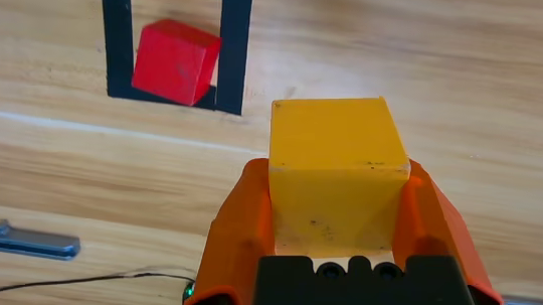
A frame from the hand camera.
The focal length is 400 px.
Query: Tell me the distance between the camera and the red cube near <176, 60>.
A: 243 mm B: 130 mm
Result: A
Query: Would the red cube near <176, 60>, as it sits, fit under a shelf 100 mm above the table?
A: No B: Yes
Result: B
